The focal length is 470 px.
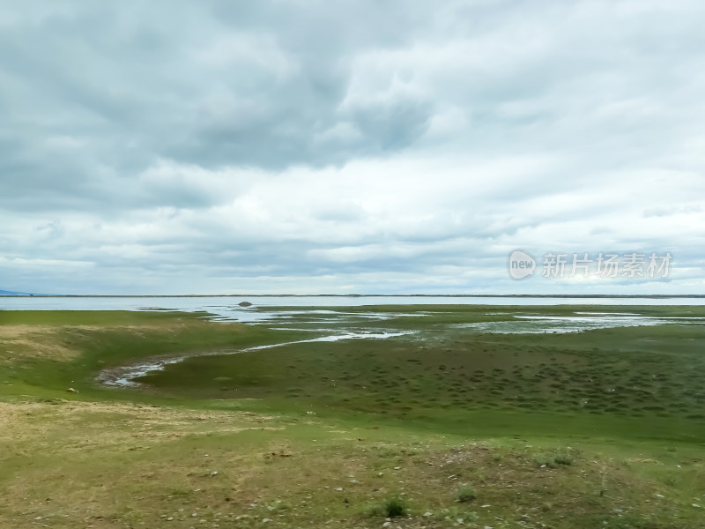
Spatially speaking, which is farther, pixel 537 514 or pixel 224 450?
pixel 224 450

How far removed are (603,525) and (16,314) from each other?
7872cm

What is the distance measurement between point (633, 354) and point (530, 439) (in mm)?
23893

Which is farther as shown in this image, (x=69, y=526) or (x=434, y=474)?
(x=434, y=474)

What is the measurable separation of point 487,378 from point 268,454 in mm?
18487

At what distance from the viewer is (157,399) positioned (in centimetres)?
2278

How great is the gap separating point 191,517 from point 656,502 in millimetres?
8652

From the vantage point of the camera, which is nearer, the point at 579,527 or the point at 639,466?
the point at 579,527

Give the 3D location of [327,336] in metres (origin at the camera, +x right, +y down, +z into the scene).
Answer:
(-2.65, 7.58, 50.00)

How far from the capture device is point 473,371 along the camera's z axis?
97.3ft

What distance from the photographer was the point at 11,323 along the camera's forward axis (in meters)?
50.6

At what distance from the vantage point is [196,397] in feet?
79.7

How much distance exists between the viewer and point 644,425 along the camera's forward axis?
18.0 m

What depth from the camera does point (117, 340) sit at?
42.0m

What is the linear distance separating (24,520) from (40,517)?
9.5 inches

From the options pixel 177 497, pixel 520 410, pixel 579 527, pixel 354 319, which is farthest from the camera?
pixel 354 319

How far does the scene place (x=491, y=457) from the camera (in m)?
11.3

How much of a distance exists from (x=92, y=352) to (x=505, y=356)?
3193cm

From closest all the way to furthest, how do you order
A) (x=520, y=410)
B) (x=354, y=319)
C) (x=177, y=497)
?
(x=177, y=497) → (x=520, y=410) → (x=354, y=319)

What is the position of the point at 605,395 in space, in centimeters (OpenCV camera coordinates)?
(1248, 645, 2334)

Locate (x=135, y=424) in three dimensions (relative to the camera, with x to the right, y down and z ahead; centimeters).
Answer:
(-740, 545, 1614)

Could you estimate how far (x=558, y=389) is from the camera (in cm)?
2484

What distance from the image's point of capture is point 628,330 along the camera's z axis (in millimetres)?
51656
